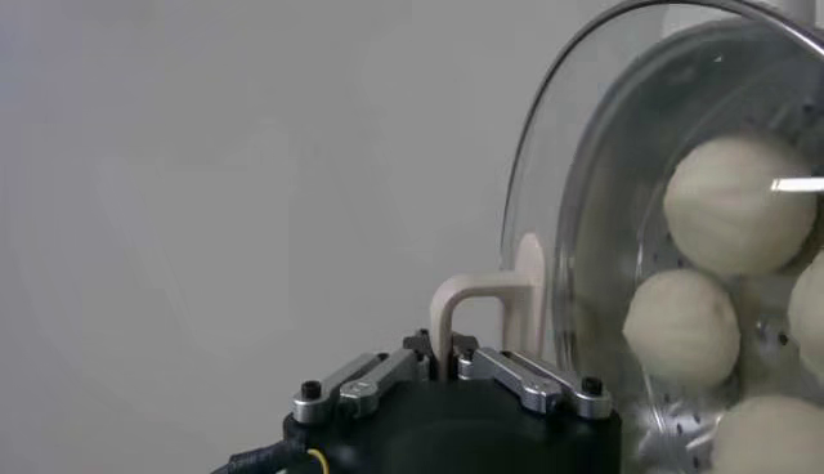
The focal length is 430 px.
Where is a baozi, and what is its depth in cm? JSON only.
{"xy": [735, 201], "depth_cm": 22.1}
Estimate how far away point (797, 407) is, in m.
0.20
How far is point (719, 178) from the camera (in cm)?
22.6
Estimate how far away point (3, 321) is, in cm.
52.9
